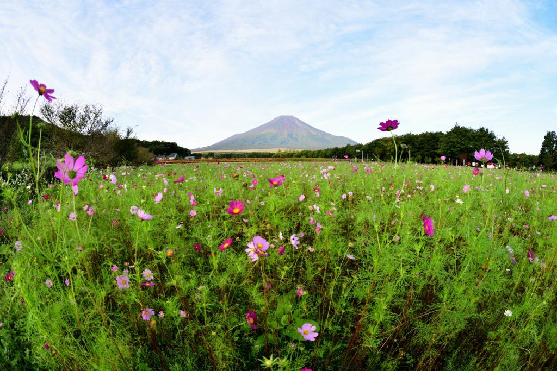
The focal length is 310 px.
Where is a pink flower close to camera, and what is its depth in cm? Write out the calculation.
Pixel: (70, 169)
Edges: (54, 176), (86, 164)
Apparent size = √((86 - 54)² + (176 - 164)²) = 34 px
Physical size ≈ 7.5 cm
Distance from the camera = focal length × physical size / apparent size = 310 × 7.5 / 34 = 68.4 cm
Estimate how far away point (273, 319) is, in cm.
72.8
